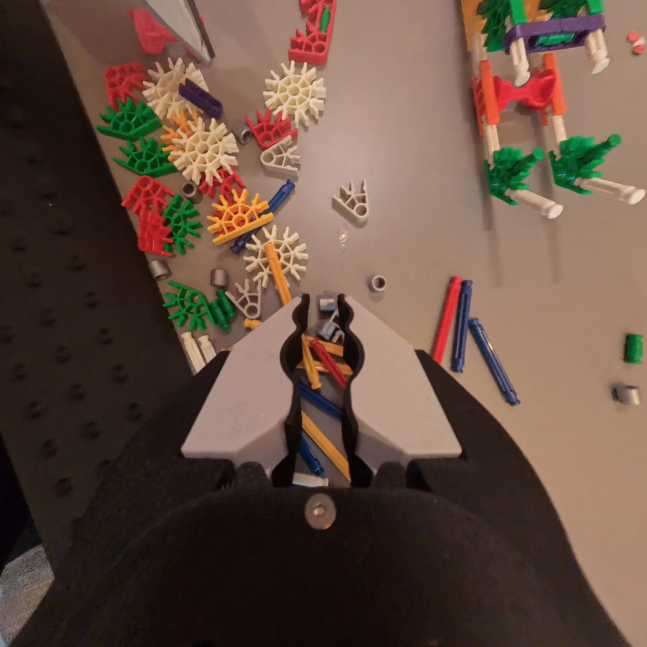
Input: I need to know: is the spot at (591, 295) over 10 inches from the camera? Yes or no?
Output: no
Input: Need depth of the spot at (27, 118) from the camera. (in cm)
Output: roughly 15 centimetres
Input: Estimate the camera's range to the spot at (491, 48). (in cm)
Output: roughly 15 centimetres
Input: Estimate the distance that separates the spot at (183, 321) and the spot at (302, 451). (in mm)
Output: roughly 103 millimetres
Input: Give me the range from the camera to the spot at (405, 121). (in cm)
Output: roughly 17 centimetres
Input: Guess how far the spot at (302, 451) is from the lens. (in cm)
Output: roughly 16 centimetres
